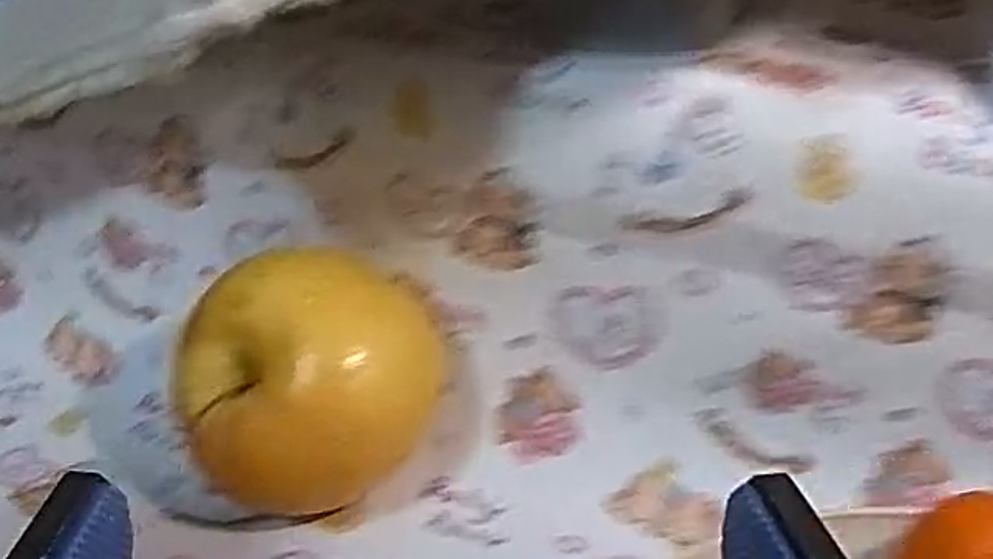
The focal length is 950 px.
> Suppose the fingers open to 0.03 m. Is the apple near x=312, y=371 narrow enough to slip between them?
no
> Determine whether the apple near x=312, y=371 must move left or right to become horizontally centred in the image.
right
